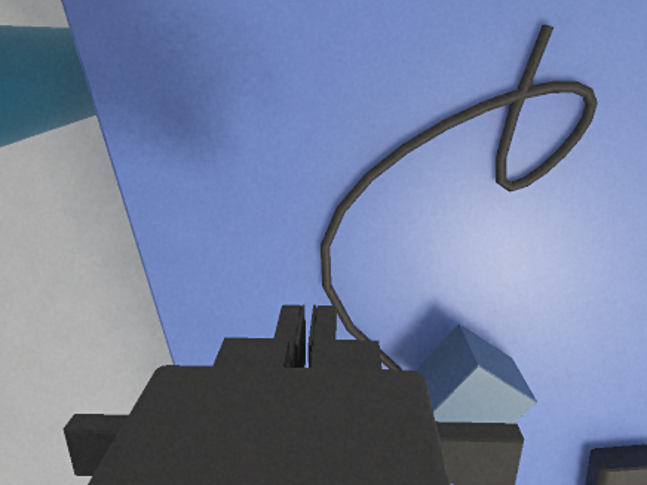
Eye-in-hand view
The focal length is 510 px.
I need to know if the block at (474, 381) is closer than 420 mm to the camera. Write 1 for yes and 0 for no.
1
distance from camera to the surface at (425, 165)? Report lengths in mm.
approx. 233 mm
How far into the scene is the surface at (54, 347), counting from the camera? Report lengths in mm.
approx. 1055 mm
How far away does the surface at (591, 180) sit from the point where this was shot? Report lengths in mm.
approx. 235 mm
Depth ordering question: the surface at (469, 368) in front of the charger at (625, 482) relative to the camera? Write 1 for yes and 0 for no.
1
Please determine how far apart the block at (474, 381) and the surface at (40, 484) are. Report lengths in mm.
approx. 1313 mm
With the surface at (426, 172) as zero, what's the depth of the surface at (585, 438)? Report lengths in mm.
approx. 56 mm
